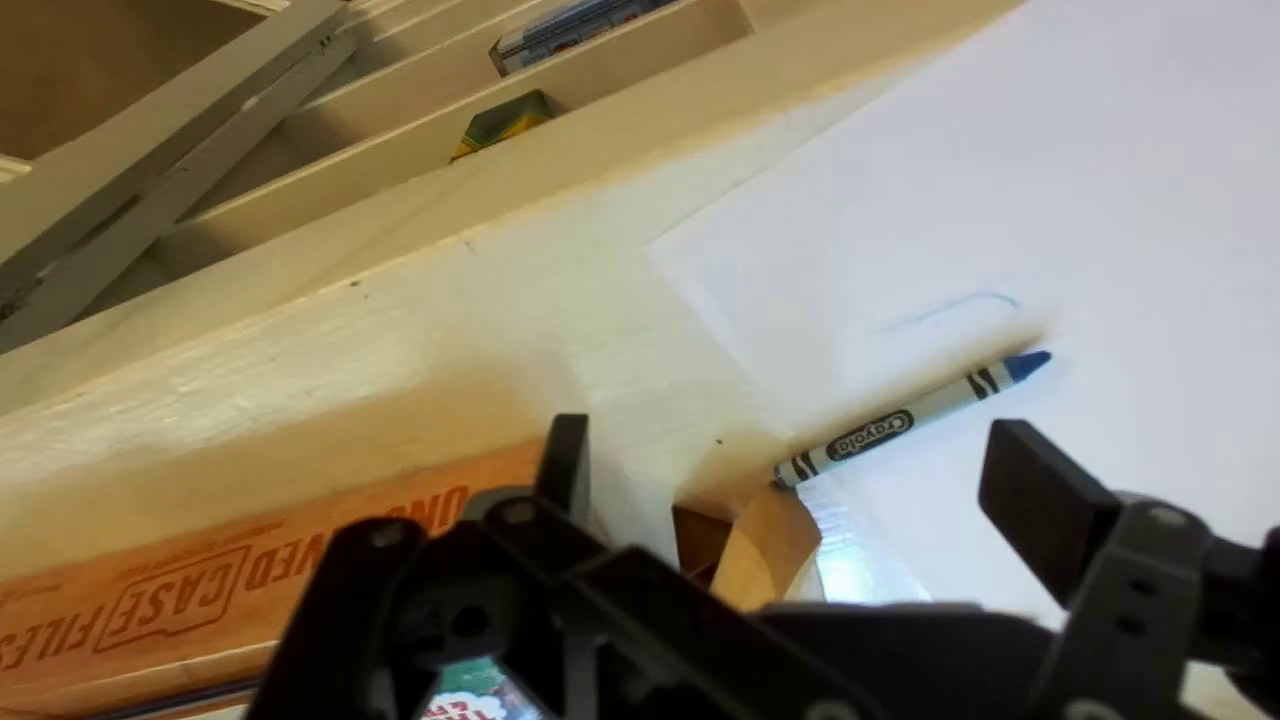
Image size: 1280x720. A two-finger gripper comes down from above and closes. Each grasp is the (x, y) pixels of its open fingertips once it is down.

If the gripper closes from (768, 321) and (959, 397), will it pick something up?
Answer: No

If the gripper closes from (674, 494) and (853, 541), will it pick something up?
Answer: Yes

